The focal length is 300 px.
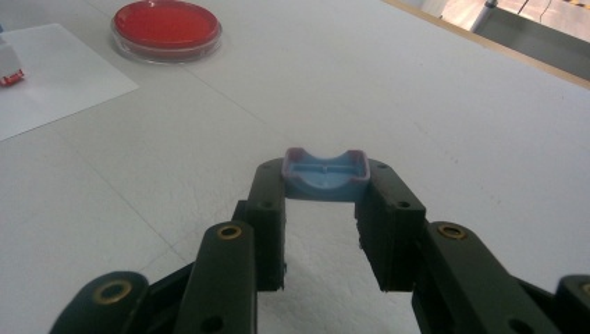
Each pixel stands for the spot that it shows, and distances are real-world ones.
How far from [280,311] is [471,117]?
0.21 m

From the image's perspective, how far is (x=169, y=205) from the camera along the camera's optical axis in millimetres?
145

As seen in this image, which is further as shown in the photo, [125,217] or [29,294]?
[125,217]

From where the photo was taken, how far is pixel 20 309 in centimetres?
10.8

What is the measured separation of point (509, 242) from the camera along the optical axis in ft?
0.54

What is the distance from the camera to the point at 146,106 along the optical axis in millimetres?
187

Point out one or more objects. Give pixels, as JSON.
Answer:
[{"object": "blue cap", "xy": [324, 176]}]

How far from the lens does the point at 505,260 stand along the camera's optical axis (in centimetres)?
15.7

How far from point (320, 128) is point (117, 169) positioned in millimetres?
121

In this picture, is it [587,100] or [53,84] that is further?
[587,100]

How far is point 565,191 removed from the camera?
0.665 feet

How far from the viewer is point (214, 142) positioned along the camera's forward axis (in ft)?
0.58

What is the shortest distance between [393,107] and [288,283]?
0.526 ft

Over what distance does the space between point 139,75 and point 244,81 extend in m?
0.07

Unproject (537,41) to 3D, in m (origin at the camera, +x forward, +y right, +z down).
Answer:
(1.314, 1.065, -0.550)

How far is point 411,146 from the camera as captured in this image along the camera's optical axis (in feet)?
0.67

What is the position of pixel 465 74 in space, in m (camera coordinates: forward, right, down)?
(0.291, 0.166, -0.089)

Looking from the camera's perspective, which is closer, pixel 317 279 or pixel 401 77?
pixel 317 279
